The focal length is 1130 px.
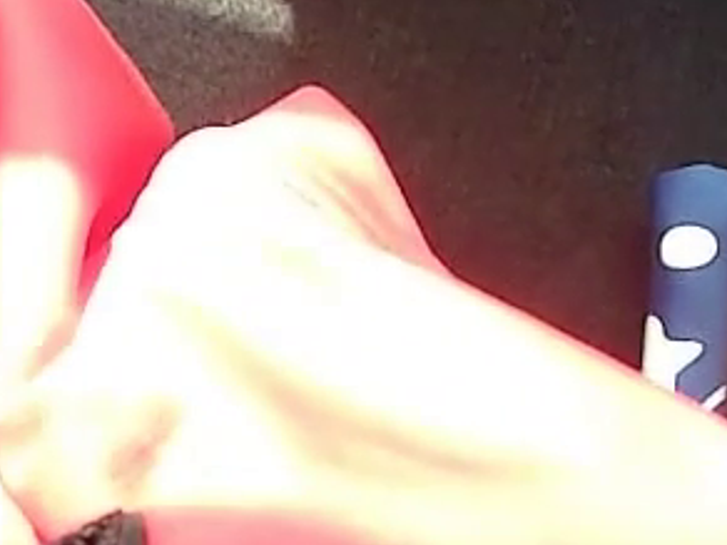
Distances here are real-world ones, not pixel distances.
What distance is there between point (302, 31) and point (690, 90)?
9.7 cm

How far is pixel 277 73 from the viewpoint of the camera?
28.9 cm

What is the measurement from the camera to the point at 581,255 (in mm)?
292

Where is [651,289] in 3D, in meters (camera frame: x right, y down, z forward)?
(0.064, 0.005, 0.271)

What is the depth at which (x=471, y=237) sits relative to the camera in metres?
0.289

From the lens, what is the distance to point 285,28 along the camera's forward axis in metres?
0.291

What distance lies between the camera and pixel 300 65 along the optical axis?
29.0 centimetres

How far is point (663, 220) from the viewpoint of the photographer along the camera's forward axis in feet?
0.887

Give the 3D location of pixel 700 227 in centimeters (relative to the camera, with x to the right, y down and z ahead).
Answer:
(7.3, -0.9, 26.5)

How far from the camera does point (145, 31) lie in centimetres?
28.6

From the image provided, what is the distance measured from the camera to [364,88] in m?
0.291

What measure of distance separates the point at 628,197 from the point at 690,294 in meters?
0.041

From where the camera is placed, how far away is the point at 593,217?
11.55 inches

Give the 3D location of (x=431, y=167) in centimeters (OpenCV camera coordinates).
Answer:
(1.7, -2.6, 29.0)
